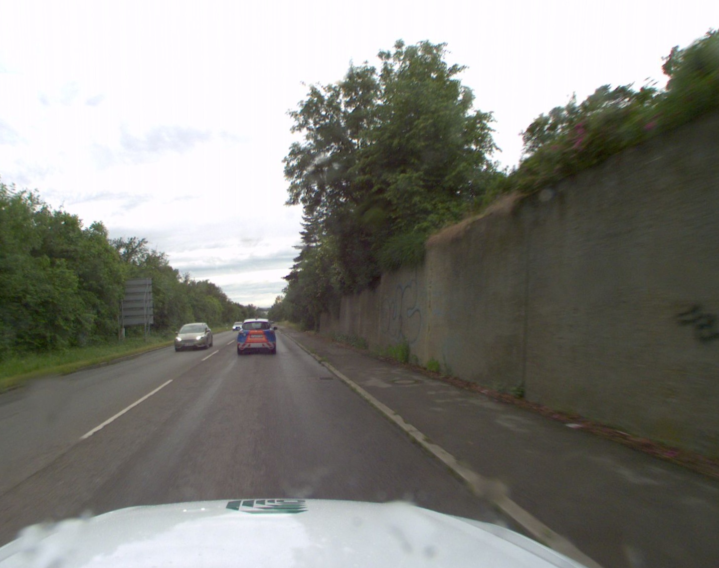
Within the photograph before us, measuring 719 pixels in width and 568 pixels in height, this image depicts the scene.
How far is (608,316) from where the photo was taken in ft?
21.4

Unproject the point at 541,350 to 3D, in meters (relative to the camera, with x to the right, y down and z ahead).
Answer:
(2.58, 1.00, 7.85)

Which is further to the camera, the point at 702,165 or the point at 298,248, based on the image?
the point at 298,248

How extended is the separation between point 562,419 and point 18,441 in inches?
279

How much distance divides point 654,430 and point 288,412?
4.60 metres

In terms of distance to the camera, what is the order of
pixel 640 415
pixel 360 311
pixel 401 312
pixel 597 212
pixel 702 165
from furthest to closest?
pixel 360 311, pixel 401 312, pixel 597 212, pixel 640 415, pixel 702 165

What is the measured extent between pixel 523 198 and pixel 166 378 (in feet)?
29.5

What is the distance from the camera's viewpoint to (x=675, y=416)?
5.47 metres

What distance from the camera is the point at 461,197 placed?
1561cm

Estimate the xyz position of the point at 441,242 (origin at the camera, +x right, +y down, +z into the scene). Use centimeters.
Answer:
(176, -92, 1206)

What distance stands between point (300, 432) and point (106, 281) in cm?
2612

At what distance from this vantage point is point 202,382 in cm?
1096

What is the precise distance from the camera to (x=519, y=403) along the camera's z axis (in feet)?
25.9

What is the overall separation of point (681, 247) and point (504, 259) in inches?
142

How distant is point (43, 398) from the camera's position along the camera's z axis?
29.6 ft

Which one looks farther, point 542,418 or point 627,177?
point 542,418

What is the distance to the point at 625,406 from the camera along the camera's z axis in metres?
6.12

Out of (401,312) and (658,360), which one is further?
(401,312)

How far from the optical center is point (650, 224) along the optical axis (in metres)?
6.04

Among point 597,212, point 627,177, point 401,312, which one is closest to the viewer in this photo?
point 627,177

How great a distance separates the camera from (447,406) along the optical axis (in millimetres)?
7823

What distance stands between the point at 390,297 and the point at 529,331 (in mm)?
8710

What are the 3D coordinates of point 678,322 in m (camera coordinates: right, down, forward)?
(3.05, 0.41, 5.55)
